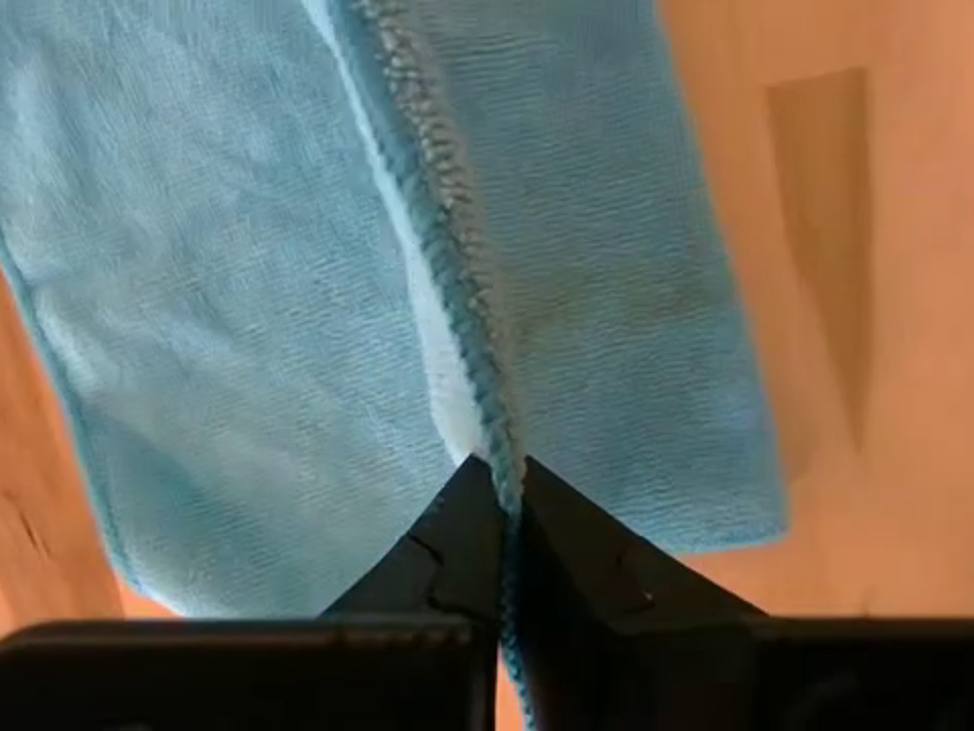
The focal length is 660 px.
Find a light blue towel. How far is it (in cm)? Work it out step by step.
Location: (157, 124)
Opposite edges: (24, 320), (709, 210)
Apparent size = sqrt((709 - 24)^2 + (320 - 210)^2) = 694 px
Physical size: about 20.5 cm
Depth = focal length * physical size / apparent size = 660 * 20.5 / 694 = 19.5 cm
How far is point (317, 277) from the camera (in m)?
0.190
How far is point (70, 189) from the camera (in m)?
0.188
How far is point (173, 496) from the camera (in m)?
0.200
